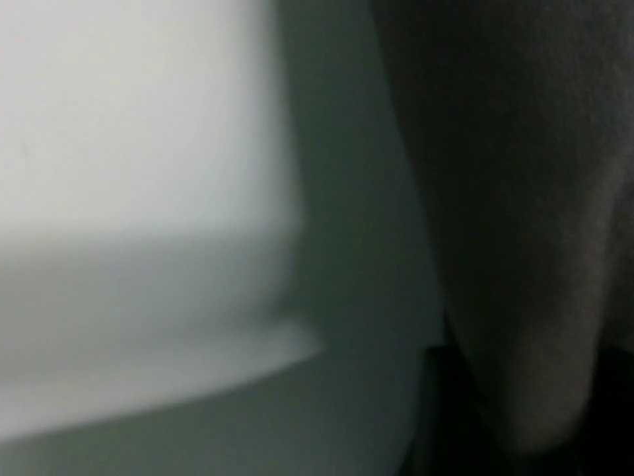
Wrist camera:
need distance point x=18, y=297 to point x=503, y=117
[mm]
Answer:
97 millimeters
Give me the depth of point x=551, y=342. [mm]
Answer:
104 millimeters
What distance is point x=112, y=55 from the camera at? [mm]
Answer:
116 millimeters
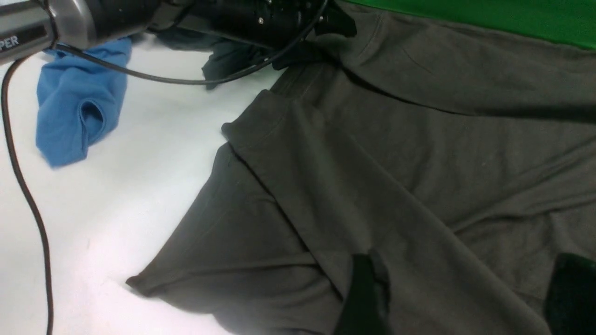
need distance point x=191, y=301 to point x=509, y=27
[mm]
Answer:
507 millimeters
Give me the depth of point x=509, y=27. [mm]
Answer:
543 millimeters
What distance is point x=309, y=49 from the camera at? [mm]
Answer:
580 millimeters
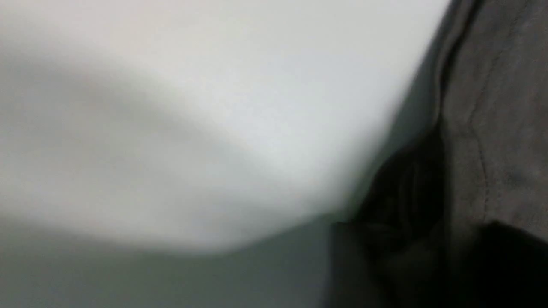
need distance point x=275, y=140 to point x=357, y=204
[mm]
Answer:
37 millimeters
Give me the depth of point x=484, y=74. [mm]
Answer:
138 millimeters
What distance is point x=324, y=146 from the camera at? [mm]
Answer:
115 millimeters
